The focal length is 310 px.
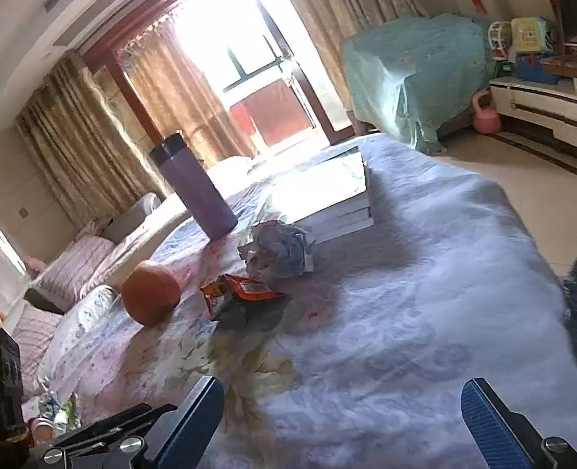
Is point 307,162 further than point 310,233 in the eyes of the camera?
Yes

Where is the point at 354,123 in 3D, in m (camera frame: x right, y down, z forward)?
(0.497, -0.912, 2.404)

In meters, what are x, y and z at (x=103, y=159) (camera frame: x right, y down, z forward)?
(-1.639, -0.719, 2.394)

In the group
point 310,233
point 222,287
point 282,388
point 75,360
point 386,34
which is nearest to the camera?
point 282,388

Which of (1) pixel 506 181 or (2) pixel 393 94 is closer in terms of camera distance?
(1) pixel 506 181

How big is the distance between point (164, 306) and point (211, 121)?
3.562 metres

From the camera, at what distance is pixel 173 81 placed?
3.319 m

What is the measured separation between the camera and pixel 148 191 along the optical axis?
2.585 meters

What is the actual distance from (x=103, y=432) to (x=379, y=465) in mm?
214

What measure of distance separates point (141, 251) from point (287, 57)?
184.9cm

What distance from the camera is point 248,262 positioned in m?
0.317

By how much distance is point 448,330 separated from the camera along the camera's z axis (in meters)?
0.156

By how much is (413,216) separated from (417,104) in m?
1.468

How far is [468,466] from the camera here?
9.1 centimetres

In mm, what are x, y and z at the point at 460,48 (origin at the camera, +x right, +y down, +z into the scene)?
(854, -1074, 1321)

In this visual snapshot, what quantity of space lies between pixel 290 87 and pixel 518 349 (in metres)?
3.792

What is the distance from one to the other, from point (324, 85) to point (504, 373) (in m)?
2.616

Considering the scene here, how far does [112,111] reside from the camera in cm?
230.5

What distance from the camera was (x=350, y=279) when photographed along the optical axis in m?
0.256

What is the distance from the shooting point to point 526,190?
953 millimetres

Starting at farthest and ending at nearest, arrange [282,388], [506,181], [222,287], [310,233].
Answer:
1. [506,181]
2. [310,233]
3. [222,287]
4. [282,388]

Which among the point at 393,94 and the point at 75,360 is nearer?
the point at 75,360

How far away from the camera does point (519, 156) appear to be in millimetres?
1151
